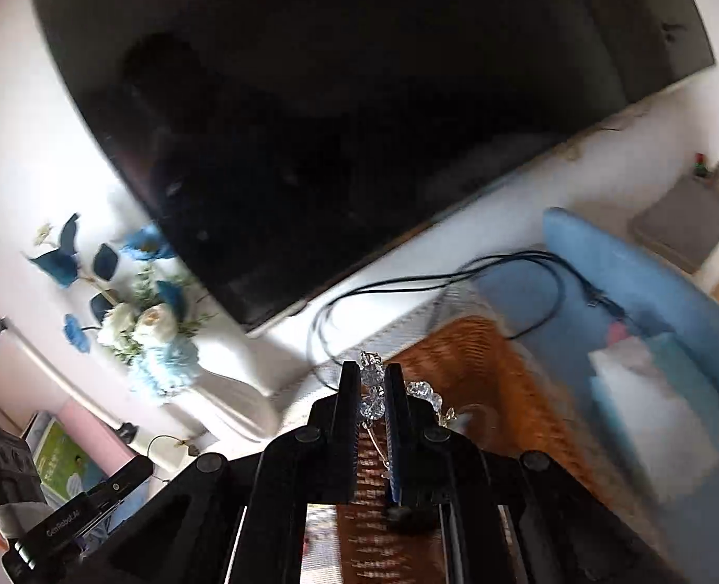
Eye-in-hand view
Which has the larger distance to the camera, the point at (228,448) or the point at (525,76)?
point at (228,448)
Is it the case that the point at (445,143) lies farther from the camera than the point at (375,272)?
no
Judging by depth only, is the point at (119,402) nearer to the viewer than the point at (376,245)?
no
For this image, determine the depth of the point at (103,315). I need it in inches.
12.4
